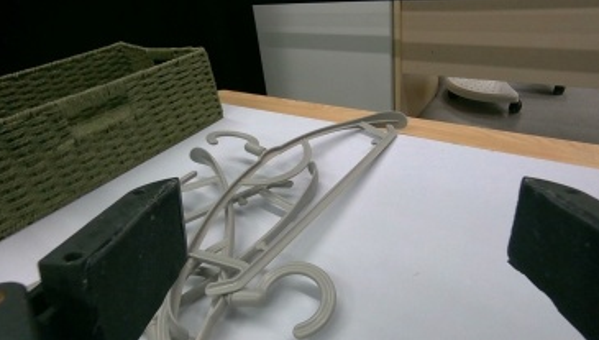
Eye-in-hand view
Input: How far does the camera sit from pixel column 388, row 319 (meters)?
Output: It's 0.257 meters away.
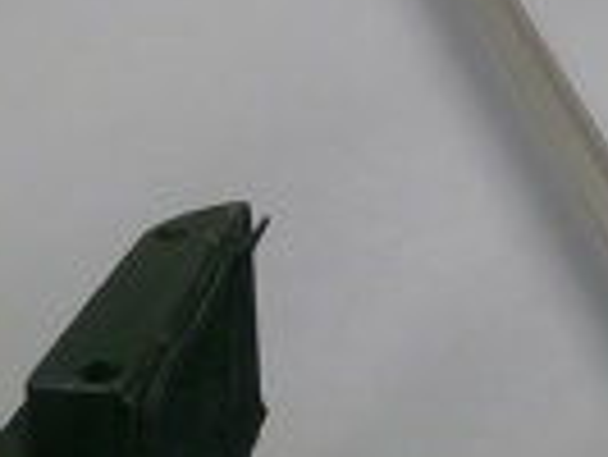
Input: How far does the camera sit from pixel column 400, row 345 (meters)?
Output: It's 0.193 meters away.
